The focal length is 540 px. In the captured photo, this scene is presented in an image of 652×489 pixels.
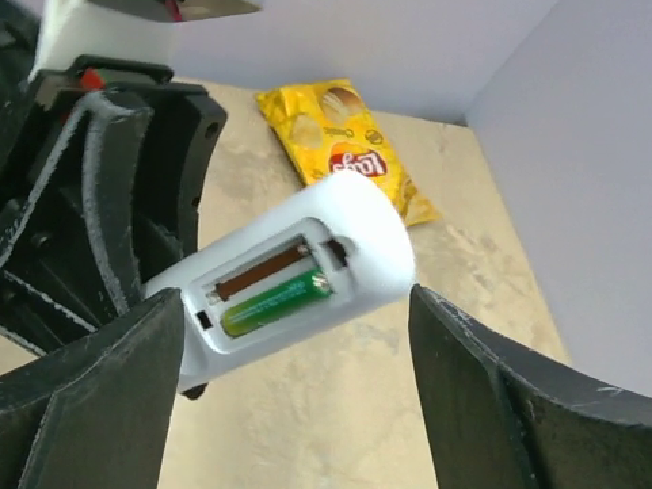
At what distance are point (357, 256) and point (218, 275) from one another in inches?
1.93

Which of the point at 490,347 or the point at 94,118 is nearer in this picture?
the point at 490,347

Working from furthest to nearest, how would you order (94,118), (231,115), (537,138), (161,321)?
(537,138) → (231,115) → (94,118) → (161,321)

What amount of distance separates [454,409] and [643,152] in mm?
617

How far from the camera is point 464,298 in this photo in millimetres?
654

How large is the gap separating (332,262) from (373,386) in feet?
1.336

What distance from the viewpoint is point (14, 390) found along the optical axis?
0.243 feet

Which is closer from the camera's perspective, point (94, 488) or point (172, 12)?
point (94, 488)

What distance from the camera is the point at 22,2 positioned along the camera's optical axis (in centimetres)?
57.2

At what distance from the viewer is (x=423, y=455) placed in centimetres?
52.3

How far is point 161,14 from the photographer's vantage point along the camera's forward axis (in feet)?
0.539

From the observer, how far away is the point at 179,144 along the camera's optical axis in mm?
197

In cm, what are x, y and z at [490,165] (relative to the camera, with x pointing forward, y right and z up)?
(81.7, 24.8, 11.9)

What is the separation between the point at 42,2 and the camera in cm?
57.6

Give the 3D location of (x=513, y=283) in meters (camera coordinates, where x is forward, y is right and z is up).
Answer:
(0.703, 0.242, -0.051)

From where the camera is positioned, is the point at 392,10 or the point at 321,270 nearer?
the point at 321,270

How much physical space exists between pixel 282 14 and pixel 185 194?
0.520m

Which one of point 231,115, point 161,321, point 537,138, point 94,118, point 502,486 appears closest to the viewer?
point 502,486

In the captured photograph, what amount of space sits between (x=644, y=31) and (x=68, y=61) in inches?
26.06

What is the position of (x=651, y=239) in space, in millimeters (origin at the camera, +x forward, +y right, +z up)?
(596, 356, 6)

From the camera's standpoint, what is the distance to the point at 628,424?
0.171ft

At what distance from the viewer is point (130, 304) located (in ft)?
0.589

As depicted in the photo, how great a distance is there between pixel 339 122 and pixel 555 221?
310 mm
